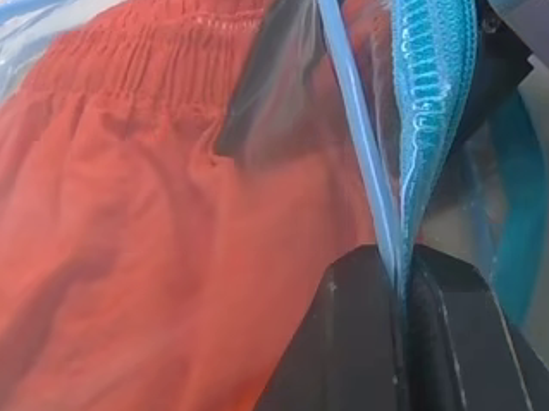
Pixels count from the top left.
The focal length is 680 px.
Please verify whether the lens is less than 0.03 m from point 474,379.
No.
Tell me the depth offset from point 427,387 to point 231,136.
About 0.088 m.
I'm wondering how far point 427,387 is from point 474,379.
About 0.007 m.
Please tell me the depth of point 90,40 as seen from the camera.
About 0.196 m.
how far apart point 195,176 and point 482,227
About 0.074 m.
Need the farther of point 482,227 and point 444,104 from the camera.
Point 482,227.
